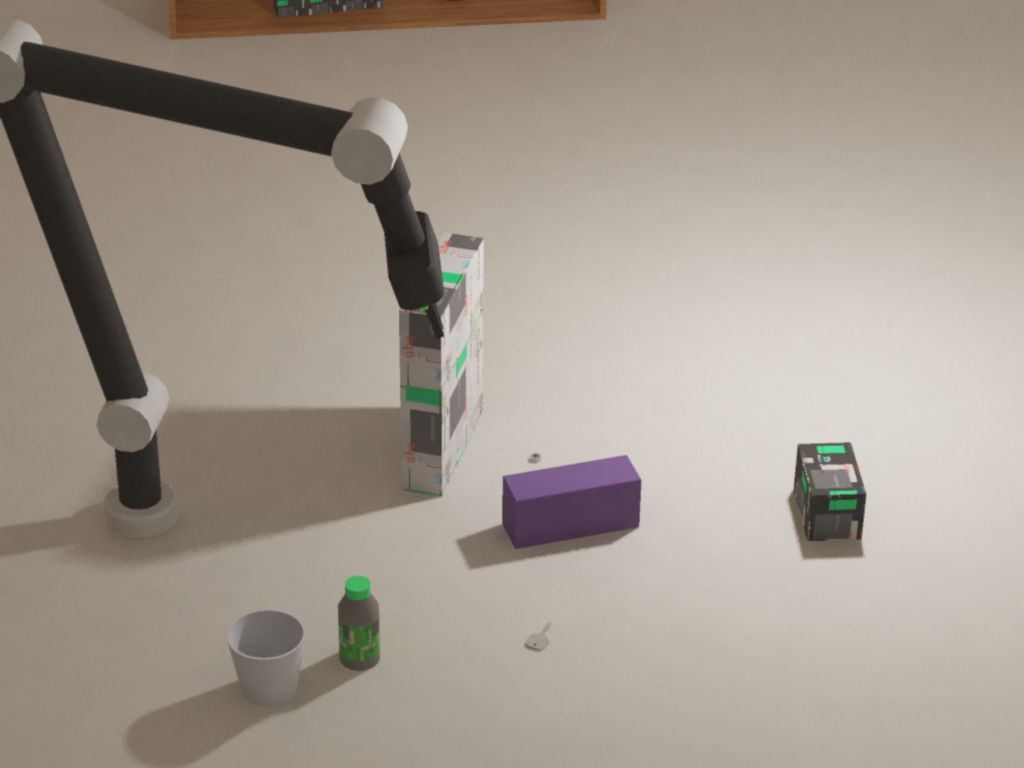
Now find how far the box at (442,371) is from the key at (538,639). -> 37 centimetres
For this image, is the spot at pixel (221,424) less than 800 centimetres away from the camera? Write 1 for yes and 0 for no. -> 1
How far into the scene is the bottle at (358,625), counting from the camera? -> 304 centimetres
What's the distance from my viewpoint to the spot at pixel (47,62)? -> 295 centimetres
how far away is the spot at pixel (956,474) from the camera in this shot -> 342 centimetres
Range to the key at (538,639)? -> 313 centimetres
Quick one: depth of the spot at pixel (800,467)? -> 333 centimetres
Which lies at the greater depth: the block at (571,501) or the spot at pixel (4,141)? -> The spot at pixel (4,141)
